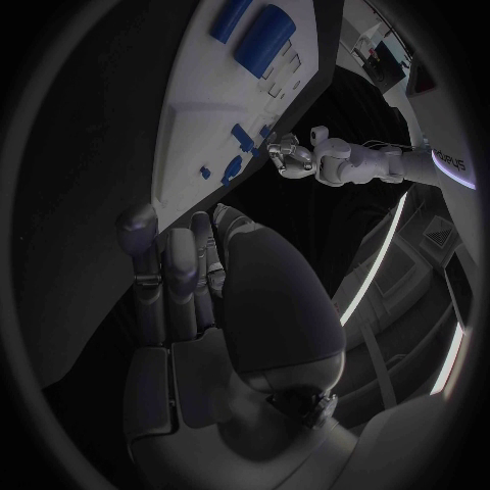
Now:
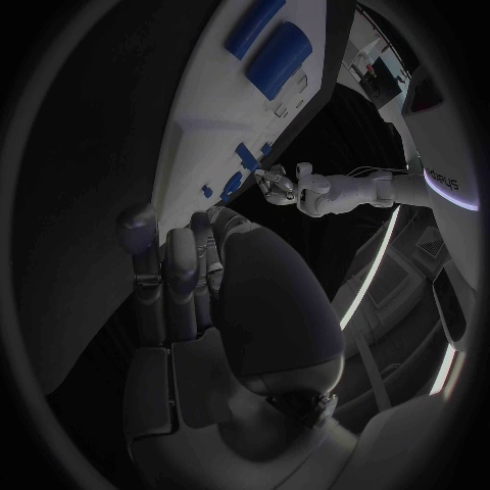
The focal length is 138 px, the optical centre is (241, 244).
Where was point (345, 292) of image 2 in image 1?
[351, 280]
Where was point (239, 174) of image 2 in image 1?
[239, 157]
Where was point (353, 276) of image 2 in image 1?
[360, 264]
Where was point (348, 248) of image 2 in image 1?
[354, 235]
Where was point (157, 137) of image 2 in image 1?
[153, 121]
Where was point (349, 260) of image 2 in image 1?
[355, 248]
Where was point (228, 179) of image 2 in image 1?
[227, 163]
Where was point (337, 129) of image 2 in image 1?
[340, 113]
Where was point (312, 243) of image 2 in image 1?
[317, 229]
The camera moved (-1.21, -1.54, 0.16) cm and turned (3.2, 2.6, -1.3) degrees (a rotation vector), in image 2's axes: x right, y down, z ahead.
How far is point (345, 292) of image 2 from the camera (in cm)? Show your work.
Same point in image 1: (351, 280)
Lens distortion: too large to triangulate
Depth by eye ≈ 191.8 cm
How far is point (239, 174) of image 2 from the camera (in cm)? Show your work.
Same point in image 1: (239, 157)
Lens distortion: too large to triangulate
Depth by eye ≈ 34.9 cm
